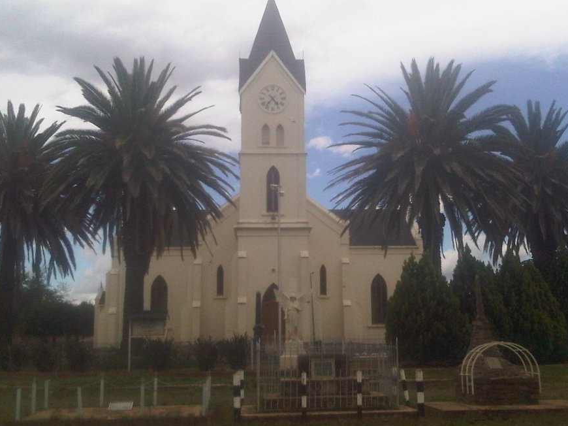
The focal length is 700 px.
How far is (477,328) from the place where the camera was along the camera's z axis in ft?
62.7

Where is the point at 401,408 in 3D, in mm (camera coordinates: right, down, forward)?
(2826, 4715, 16944)

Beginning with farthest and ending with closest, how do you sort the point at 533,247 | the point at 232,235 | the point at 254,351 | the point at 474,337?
the point at 232,235
the point at 533,247
the point at 254,351
the point at 474,337

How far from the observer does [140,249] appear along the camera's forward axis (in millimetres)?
31657

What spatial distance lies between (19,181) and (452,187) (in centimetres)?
1998

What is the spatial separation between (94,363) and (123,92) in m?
11.9

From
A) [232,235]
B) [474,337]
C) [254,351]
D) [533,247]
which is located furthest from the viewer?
[232,235]

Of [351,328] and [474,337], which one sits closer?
[474,337]

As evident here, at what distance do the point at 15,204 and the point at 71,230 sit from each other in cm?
282

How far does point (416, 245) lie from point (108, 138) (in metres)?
24.6

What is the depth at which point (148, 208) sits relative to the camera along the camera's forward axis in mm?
31045

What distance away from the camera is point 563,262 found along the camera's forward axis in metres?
36.4

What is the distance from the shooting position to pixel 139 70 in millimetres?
31868

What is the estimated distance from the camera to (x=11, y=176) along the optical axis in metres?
32.5

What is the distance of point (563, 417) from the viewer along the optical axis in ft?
51.9

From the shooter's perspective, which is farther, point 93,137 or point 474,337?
point 93,137

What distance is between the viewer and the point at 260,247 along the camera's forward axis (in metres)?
43.7

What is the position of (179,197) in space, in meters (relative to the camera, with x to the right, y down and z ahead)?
(-4.75, -0.70, 31.93)

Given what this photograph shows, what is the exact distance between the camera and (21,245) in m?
33.4

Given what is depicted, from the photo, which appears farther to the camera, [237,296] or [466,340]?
[237,296]

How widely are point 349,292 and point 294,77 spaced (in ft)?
47.1

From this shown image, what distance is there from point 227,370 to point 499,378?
1407 centimetres

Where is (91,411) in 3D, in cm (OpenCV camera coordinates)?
(-476, 491, 1745)
